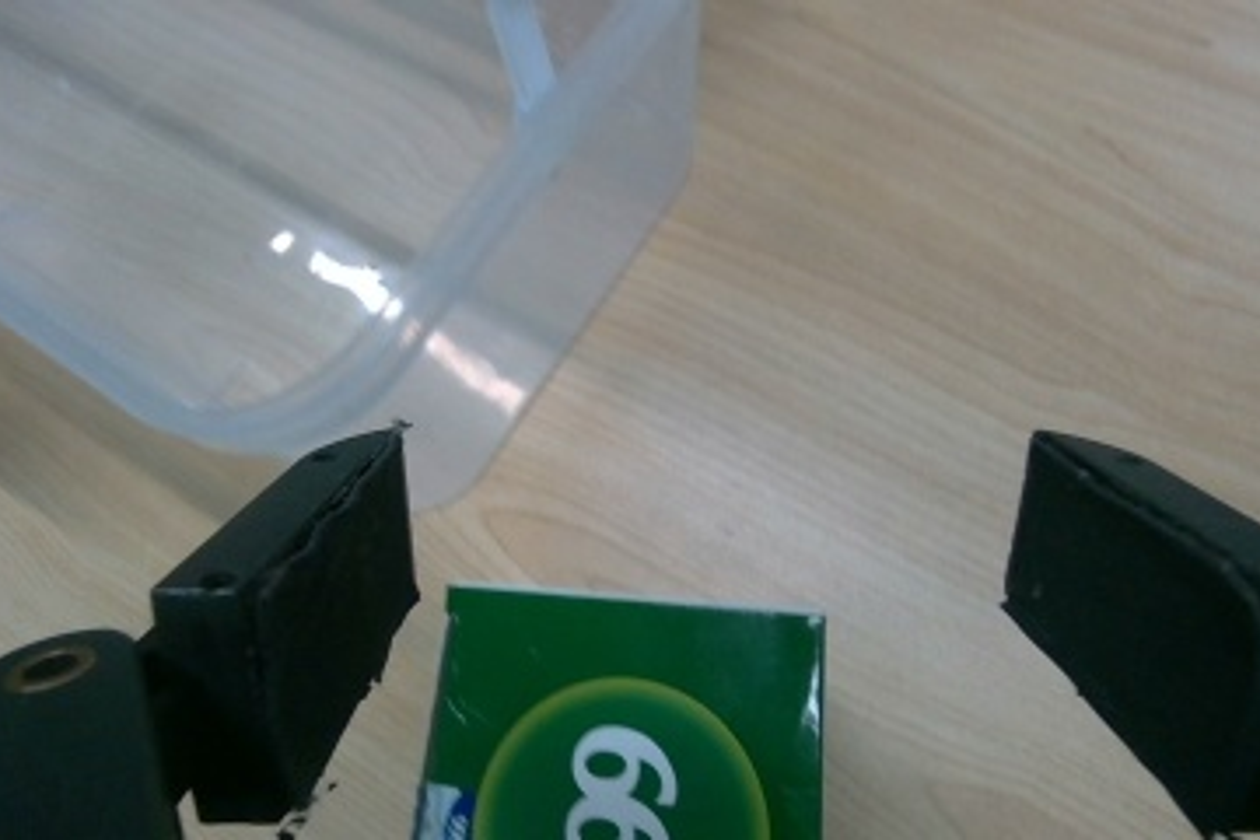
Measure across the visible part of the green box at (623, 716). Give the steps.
Actual size ≈ 7.2 cm
Edges: (434, 713), (819, 721)
Size in the image = √((819 − 434)² + (721 − 713)²) = 385 px
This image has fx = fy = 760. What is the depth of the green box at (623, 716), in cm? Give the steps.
Distance = focal length × actual size ÷ size in the image = 760 × 7.2 ÷ 385 = 14.2 cm
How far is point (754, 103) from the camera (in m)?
0.281
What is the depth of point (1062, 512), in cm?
8.6
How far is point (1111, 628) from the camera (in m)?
0.079
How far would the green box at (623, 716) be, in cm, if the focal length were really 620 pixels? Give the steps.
Distance = focal length × actual size ÷ size in the image = 620 × 7.2 ÷ 385 = 11.6 cm
